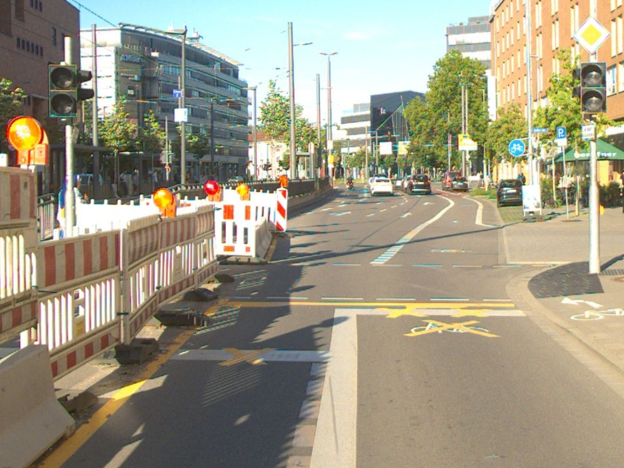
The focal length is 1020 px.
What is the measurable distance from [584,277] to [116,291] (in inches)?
336

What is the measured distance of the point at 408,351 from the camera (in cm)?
913

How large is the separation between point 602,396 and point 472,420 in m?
1.30

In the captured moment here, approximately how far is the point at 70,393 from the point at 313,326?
4.16 meters

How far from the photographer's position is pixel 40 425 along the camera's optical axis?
5.79 meters

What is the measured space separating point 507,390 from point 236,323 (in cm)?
410

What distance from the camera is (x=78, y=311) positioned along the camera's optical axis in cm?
749

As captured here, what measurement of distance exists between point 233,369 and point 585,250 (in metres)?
13.8

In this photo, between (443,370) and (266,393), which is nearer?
(266,393)

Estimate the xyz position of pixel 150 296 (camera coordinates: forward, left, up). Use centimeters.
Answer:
(999, 154, -56)

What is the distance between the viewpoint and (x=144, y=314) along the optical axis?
9.49 meters

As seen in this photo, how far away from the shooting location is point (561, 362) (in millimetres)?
8594

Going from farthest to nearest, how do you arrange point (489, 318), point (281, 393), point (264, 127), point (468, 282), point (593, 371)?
point (264, 127)
point (468, 282)
point (489, 318)
point (593, 371)
point (281, 393)

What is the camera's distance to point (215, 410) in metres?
6.91

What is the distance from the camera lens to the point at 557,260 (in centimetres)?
1846

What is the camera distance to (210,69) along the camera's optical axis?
59163 mm

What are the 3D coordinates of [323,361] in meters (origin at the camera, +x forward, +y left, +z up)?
(8.69, -0.10, -1.02)

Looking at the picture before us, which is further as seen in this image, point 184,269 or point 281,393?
point 184,269

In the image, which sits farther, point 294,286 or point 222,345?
point 294,286

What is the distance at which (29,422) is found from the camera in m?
5.68

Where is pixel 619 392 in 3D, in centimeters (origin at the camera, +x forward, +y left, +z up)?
(738, -223, -110)

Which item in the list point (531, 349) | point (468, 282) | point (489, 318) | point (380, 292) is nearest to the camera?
point (531, 349)

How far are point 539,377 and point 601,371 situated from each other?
56 centimetres
